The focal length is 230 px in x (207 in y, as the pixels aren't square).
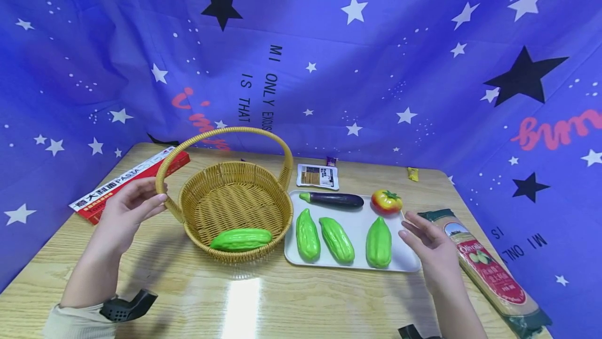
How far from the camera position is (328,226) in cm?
52.0

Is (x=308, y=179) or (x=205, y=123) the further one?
(x=308, y=179)

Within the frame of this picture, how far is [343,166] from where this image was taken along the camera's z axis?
0.760 m

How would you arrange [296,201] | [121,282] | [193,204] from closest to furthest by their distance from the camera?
[121,282] < [193,204] < [296,201]

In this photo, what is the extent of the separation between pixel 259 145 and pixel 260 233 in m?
0.318

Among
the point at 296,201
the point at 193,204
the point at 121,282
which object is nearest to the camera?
the point at 121,282

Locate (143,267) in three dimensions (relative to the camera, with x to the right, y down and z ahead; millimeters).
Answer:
(-292, 214, 455)

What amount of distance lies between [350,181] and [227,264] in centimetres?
42.1

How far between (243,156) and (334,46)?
17.06 inches

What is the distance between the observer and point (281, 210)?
1.880 feet

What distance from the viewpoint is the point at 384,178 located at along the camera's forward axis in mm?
726

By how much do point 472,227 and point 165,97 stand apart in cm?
85.8

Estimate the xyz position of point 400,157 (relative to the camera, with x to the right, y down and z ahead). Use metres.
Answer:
(0.347, -0.043, 0.735)

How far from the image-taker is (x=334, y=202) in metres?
0.587

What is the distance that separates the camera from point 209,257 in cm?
48.5

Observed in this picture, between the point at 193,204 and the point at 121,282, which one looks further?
the point at 193,204

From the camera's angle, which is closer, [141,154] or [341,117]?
[341,117]

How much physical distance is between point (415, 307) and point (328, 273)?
6.99 inches

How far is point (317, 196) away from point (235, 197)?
0.700 ft

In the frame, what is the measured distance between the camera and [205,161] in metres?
0.702

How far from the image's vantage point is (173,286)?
0.436 meters

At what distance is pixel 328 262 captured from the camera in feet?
1.637

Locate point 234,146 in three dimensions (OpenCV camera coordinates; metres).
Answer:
(-0.175, -0.081, 0.716)
